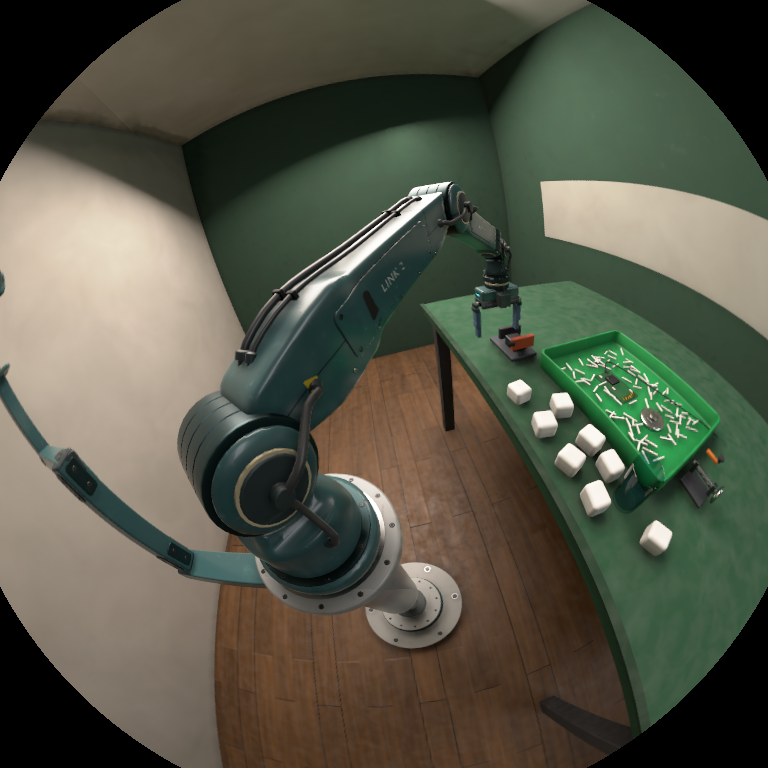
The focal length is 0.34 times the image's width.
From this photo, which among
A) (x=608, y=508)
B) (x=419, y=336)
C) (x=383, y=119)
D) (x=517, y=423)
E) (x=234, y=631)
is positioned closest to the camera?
(x=608, y=508)

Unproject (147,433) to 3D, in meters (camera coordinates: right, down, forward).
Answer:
(-1.075, 0.225, 0.832)

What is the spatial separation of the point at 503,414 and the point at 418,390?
1341 mm

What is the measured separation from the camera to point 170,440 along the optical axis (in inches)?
38.38

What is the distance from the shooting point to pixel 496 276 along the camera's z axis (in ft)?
1.817

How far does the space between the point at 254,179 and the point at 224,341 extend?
1.259 metres

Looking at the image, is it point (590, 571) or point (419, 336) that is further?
point (419, 336)

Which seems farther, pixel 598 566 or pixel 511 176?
pixel 511 176

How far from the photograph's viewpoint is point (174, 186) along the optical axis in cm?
103.3

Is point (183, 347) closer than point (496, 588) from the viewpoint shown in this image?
No

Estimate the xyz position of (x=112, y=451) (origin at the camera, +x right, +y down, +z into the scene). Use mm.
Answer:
(-1070, 266, 605)

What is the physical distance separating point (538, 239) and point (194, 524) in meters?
2.771

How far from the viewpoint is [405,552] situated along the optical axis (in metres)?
0.986

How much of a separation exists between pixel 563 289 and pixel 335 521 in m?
1.391

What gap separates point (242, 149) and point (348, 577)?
2.366 metres

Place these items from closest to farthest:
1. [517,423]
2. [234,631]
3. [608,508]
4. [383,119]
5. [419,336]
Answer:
[608,508], [517,423], [234,631], [383,119], [419,336]

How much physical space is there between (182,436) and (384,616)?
39.05 inches

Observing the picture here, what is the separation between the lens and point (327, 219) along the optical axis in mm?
1631

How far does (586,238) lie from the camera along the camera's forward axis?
1019 millimetres

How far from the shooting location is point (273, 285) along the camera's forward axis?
1855 mm

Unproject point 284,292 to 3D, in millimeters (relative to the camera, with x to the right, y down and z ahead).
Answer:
(-72, -66, 172)

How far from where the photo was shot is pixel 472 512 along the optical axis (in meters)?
1.069

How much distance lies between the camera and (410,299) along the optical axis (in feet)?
6.840
